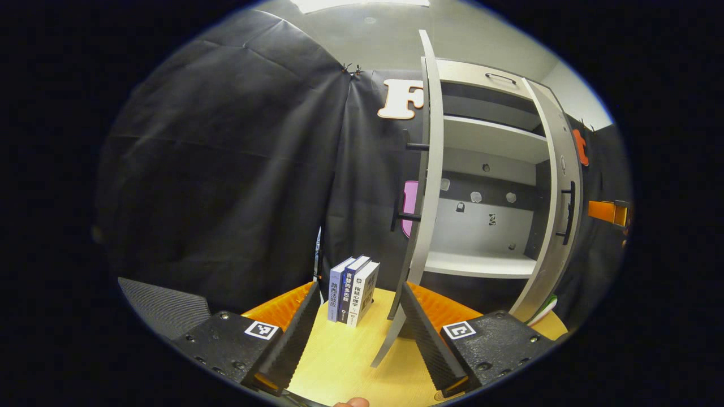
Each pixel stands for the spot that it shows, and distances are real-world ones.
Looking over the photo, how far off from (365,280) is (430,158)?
449mm

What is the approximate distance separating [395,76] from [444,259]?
105.4 cm

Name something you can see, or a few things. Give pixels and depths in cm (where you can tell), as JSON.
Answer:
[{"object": "grey cabinet", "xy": [486, 265], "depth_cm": 39.3}, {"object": "table", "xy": [345, 362]}]

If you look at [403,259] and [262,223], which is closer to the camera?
[262,223]

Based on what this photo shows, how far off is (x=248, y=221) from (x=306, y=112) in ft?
1.613

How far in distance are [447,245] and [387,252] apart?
0.306 meters

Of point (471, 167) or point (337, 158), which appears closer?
point (471, 167)

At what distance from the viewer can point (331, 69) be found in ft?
2.184

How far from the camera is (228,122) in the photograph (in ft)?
1.105

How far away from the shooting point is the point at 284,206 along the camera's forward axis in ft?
1.921

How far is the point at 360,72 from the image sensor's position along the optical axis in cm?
83.8

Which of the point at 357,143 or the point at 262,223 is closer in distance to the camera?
the point at 262,223

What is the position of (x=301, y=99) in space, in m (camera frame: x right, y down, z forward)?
(-0.224, -0.456, 0.552)

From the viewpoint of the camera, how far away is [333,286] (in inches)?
20.39

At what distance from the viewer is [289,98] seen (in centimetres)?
49.7

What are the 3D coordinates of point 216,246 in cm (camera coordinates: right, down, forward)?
(-39.0, 12.7, 36.2)

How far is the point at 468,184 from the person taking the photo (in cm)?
58.9

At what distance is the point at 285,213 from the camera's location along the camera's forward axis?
0.593 meters
